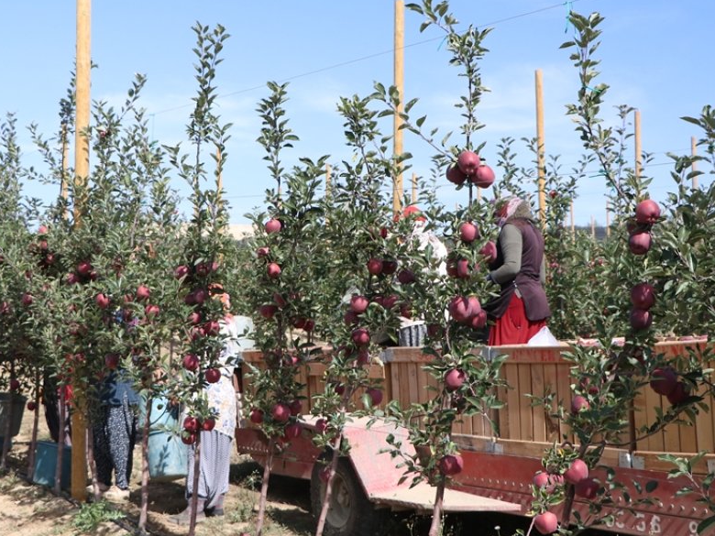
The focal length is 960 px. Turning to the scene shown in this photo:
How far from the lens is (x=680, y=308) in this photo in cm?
281

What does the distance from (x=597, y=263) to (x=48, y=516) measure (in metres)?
5.40

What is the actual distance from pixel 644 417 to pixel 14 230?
6.05 meters

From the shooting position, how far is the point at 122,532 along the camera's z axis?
7.07 metres

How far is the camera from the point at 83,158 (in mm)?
8105

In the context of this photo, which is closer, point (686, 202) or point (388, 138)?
point (686, 202)

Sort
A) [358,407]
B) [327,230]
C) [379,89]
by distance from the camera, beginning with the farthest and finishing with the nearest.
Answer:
[358,407], [327,230], [379,89]

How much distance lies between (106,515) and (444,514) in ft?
8.41

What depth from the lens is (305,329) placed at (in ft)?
18.0

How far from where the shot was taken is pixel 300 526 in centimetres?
760

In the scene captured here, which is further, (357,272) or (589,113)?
(357,272)

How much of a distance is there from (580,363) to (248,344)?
6519mm

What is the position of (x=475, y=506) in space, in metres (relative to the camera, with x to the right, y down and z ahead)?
(0.71, 1.45, 5.88)

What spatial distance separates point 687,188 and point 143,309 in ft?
13.8

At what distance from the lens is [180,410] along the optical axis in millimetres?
7263

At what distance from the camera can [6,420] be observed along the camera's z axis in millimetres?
9896

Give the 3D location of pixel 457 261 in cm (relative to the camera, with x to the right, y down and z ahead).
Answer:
(42, -3, 410)

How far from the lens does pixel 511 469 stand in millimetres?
5937

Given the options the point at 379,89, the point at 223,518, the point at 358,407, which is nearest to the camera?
the point at 379,89

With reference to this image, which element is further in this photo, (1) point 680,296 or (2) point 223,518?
(2) point 223,518

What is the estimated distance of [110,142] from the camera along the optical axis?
7.64 m

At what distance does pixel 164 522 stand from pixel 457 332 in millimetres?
4217

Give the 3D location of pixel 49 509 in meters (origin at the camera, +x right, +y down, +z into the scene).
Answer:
(-2.62, 2.06, 8.08)
